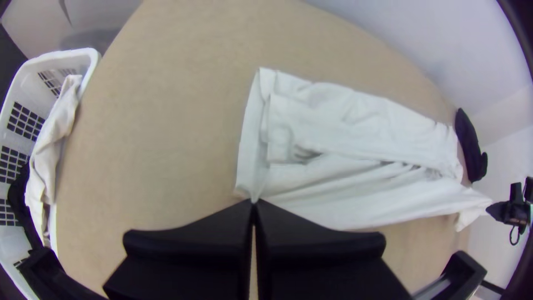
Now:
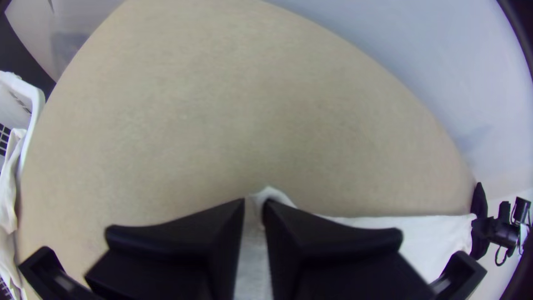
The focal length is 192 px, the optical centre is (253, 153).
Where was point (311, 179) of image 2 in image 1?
[282, 58]
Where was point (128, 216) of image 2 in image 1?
[181, 81]
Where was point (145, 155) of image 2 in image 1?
[190, 54]
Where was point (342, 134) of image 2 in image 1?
[298, 41]
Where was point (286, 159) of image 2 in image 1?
[265, 50]
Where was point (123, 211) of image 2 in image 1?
[178, 79]
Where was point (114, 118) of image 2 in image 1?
[168, 43]
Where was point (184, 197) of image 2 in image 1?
[214, 67]
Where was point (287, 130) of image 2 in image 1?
[264, 39]
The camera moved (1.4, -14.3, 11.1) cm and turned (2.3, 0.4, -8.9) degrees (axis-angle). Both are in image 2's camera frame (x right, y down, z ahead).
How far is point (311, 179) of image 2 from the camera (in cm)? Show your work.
Same point in image 1: (282, 58)
Lens distortion: too large to triangulate
Estimated depth ≈ 15.4 cm
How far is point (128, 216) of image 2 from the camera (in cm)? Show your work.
Same point in image 1: (181, 81)
Lens distortion: too large to triangulate
Estimated depth ≈ 11.4 cm
